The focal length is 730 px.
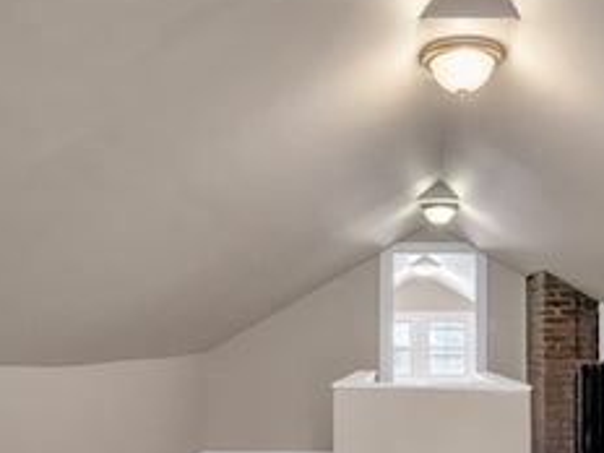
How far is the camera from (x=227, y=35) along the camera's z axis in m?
2.29

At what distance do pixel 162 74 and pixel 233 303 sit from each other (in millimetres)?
3364

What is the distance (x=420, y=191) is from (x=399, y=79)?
2.27 m

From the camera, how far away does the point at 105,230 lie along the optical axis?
3008mm

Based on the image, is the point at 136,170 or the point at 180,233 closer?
the point at 136,170

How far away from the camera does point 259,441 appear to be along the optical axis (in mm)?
6812

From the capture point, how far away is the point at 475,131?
387 centimetres

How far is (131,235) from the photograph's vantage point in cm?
319

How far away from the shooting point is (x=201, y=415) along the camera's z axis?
6829 millimetres

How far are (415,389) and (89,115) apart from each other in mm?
2190

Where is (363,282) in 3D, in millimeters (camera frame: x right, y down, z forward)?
(618, 568, 7041)

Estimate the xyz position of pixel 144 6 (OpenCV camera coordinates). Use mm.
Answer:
(-372, -523, 1982)

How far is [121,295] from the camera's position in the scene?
3776 mm

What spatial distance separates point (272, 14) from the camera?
7.60ft

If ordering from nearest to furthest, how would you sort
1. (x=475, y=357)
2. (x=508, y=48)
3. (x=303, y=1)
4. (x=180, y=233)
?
1. (x=303, y=1)
2. (x=508, y=48)
3. (x=180, y=233)
4. (x=475, y=357)

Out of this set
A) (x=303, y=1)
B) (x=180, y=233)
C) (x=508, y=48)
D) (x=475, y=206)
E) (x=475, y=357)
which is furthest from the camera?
(x=475, y=357)

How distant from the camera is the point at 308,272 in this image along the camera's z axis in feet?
19.7

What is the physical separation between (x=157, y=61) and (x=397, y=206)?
3473 mm

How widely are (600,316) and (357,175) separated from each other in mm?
2903

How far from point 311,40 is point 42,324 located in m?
1.83

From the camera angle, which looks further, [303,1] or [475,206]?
[475,206]

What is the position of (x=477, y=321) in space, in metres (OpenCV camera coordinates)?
(1.73, 0.93, 6.87)

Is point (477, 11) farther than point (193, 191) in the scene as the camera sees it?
No
